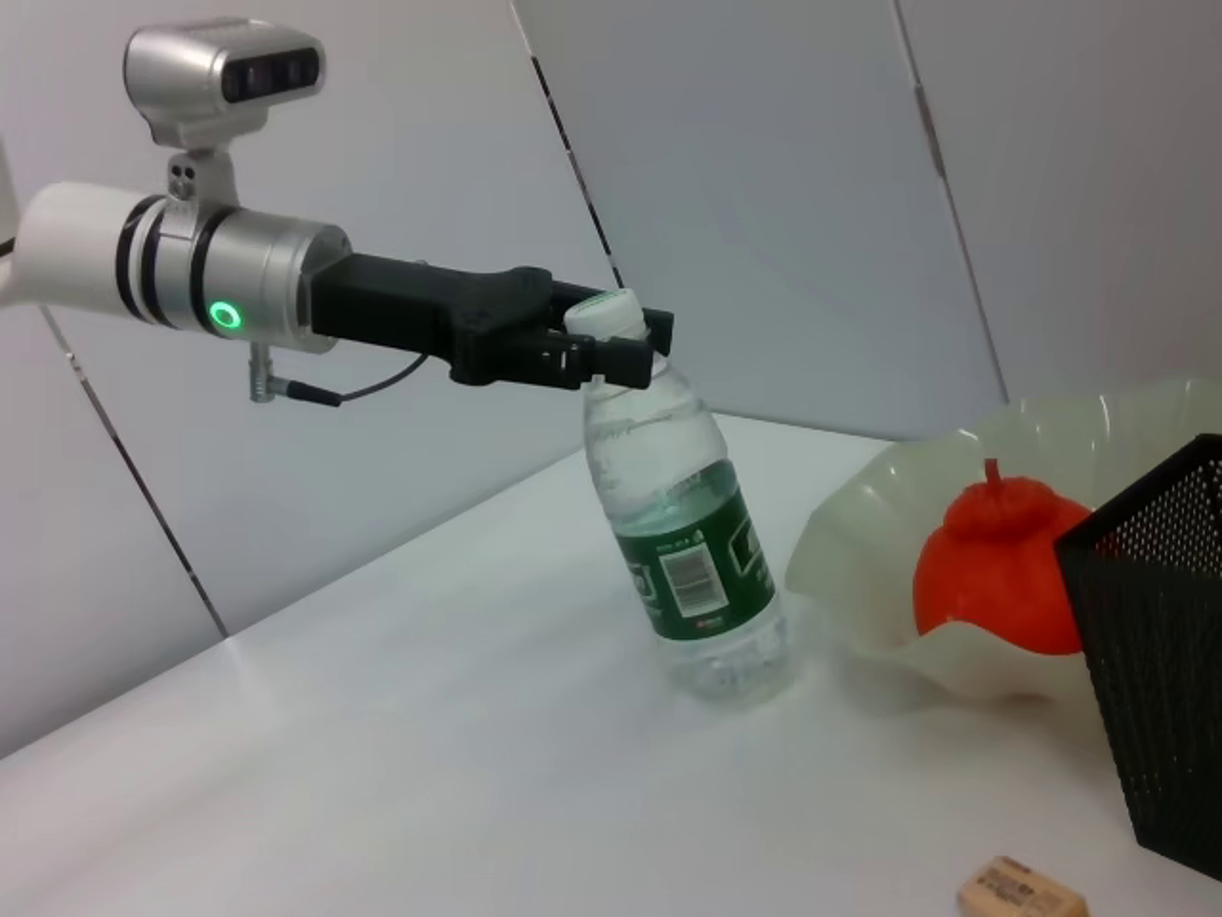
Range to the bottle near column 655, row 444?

48.5 centimeters

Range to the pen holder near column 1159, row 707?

32.8 centimeters

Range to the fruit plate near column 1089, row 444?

55.6 centimeters

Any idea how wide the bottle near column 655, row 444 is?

5.8 centimeters

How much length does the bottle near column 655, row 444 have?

14.6 centimeters

